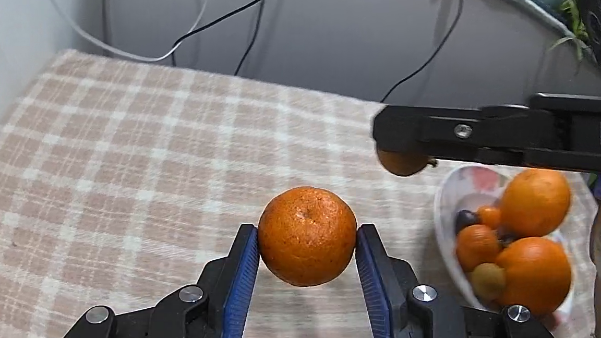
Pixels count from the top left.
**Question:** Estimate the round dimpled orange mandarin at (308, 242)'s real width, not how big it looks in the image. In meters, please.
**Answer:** Somewhere near 0.036 m.

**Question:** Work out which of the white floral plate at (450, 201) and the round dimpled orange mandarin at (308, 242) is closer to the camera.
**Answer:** It looks like the round dimpled orange mandarin is nearer.

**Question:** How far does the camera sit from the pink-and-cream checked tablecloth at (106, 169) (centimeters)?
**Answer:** Around 20.1 cm.

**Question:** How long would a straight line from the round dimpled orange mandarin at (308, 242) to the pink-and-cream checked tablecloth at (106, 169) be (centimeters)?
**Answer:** The distance is about 17.6 cm.

